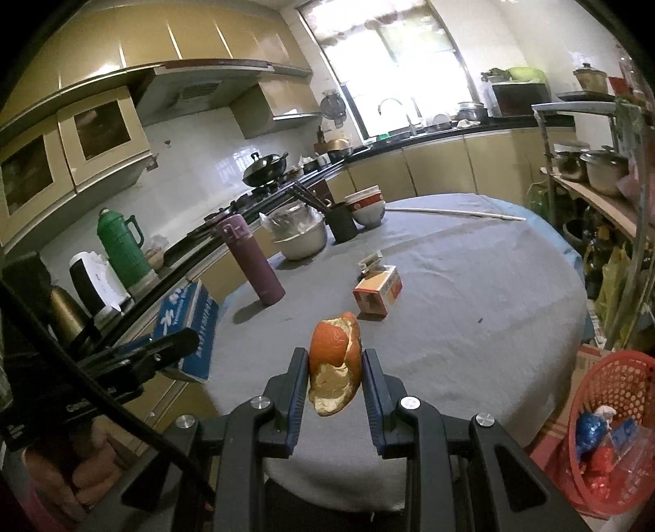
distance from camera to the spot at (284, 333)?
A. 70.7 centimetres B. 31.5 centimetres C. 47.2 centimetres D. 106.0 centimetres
C. 47.2 centimetres
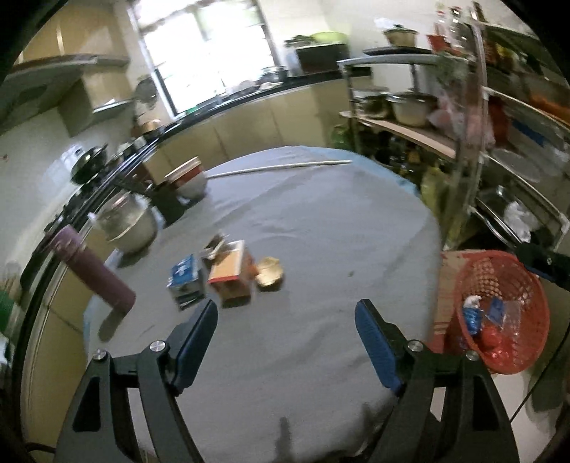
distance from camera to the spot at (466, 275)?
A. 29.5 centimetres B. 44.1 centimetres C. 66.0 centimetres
A. 29.5 centimetres
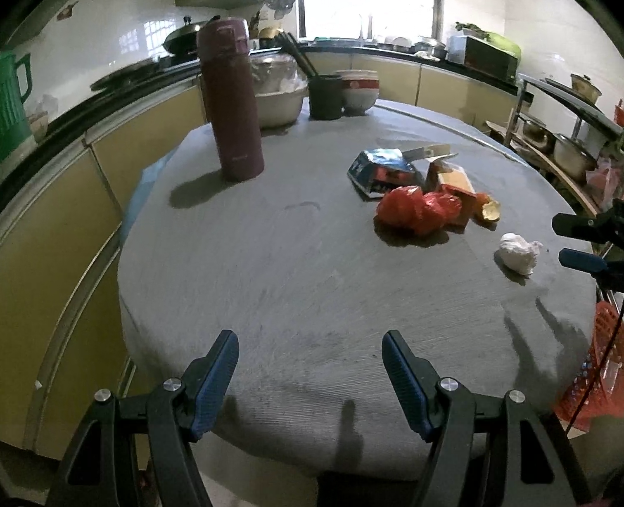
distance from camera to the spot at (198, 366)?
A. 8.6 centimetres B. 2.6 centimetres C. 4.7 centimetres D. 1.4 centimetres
A. 8.6 centimetres
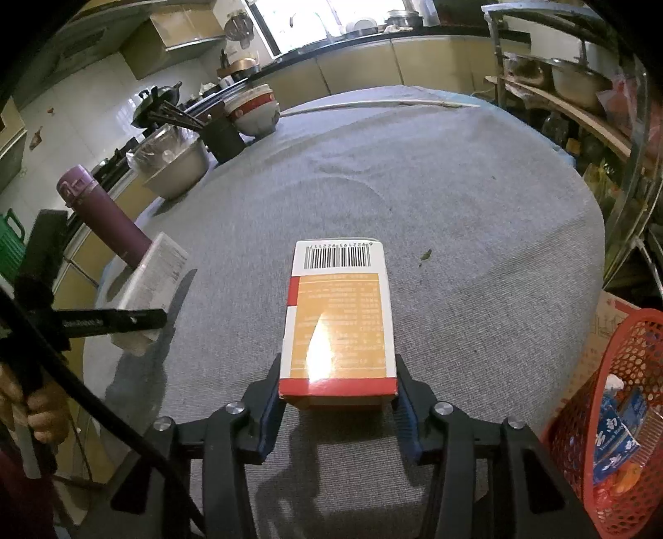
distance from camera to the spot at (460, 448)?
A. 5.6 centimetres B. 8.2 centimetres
A. 5.6 centimetres
